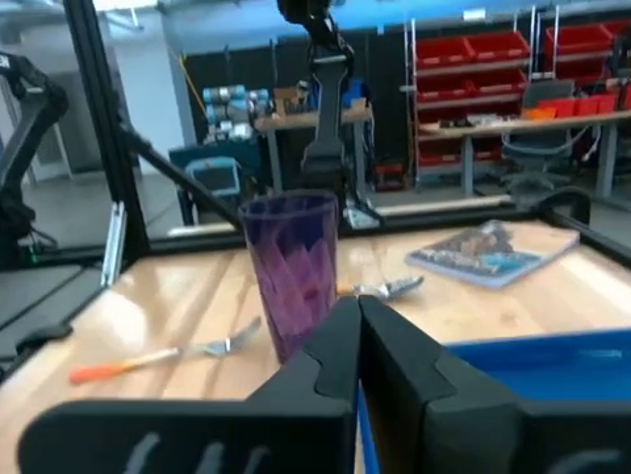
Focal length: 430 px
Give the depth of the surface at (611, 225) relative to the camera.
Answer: About 2.92 m.
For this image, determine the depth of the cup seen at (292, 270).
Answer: Looks like 0.36 m.
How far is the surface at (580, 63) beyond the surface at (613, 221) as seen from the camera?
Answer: by 0.83 m
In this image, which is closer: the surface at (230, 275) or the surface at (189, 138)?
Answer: The surface at (230, 275) is in front.
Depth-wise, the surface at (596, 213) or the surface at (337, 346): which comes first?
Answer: The surface at (337, 346).
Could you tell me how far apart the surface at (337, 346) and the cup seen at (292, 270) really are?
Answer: Roughly 0.29 m.
